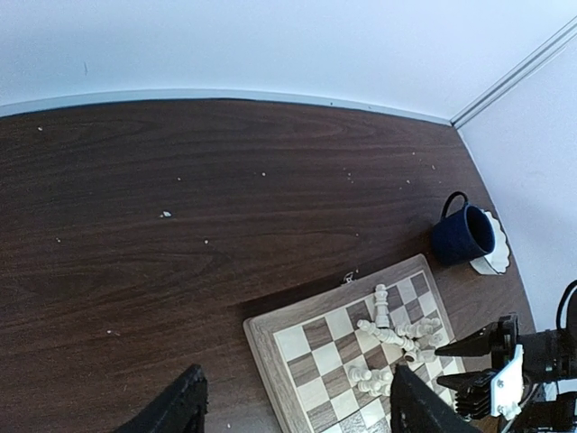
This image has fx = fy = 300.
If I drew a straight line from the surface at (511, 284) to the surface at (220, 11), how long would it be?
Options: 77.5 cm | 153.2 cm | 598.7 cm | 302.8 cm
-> 77.5 cm
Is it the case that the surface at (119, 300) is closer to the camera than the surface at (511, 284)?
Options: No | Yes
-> Yes
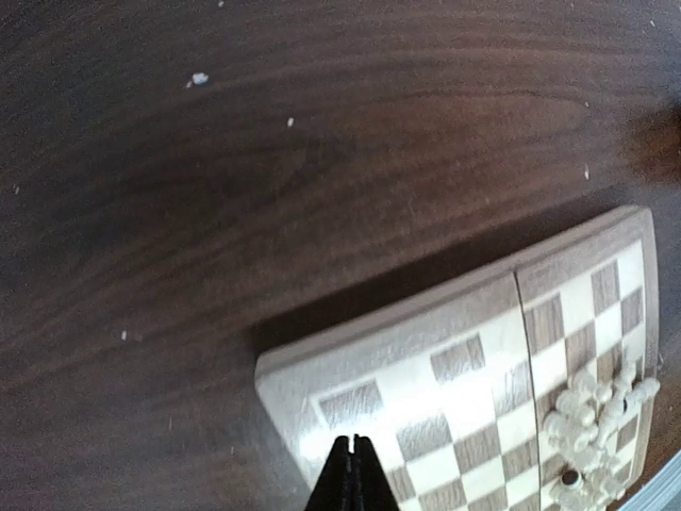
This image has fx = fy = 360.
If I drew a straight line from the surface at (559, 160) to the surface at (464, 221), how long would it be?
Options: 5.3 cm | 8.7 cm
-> 8.7 cm
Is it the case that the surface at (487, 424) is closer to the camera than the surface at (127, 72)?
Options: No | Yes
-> No
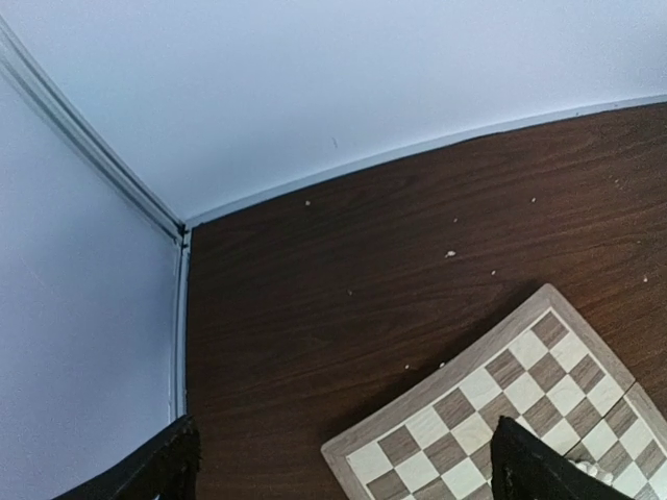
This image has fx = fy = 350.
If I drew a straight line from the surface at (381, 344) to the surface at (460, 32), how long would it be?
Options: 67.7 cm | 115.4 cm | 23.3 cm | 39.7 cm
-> 39.7 cm
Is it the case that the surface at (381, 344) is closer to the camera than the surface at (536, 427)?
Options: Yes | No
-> No
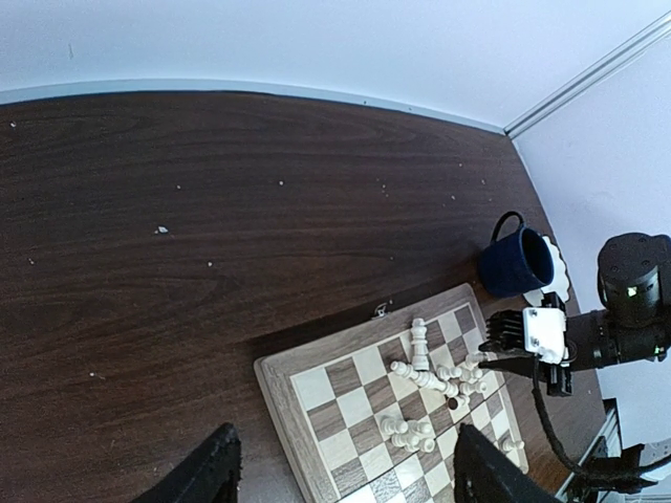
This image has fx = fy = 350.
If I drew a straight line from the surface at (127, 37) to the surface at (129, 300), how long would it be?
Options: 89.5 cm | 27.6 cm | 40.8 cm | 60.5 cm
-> 27.6 cm
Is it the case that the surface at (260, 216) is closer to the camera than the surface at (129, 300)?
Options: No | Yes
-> No
